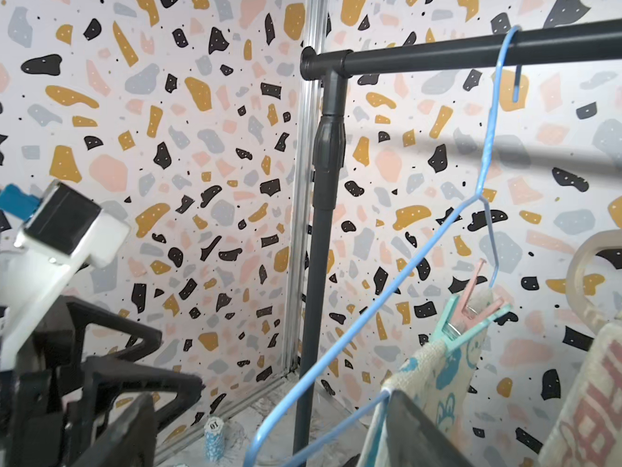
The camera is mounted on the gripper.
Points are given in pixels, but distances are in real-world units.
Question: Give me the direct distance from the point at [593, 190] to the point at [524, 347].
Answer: Just about 23.5 centimeters.

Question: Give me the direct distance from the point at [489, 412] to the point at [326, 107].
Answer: Just about 56.5 centimeters.

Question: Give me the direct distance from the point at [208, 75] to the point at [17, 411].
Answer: Just about 55.4 centimeters.

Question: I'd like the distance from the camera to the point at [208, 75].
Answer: It's roughly 55.7 centimeters from the lens.

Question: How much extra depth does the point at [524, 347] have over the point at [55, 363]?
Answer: I'd say 37.8 centimeters.

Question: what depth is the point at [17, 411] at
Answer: 13.1 centimeters, roughly.

